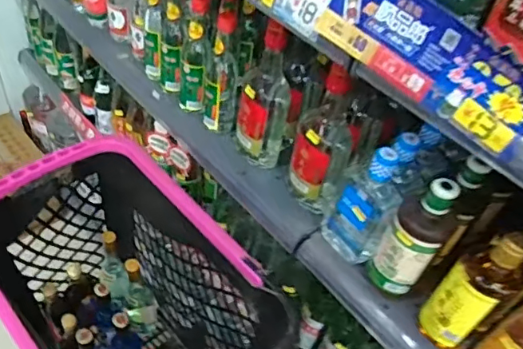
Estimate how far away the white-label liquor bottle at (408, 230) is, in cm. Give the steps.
Endpoints: (455, 180), (377, 287)
Actual span: about 16.8 cm
Span in pixels = sqrt((455 - 377)^2 + (287 - 180)^2) = 132 px
Focal length: about 530 px
Depth = focal length * actual span / span in pixels = 530 * 16.8 / 132 = 67.5 cm
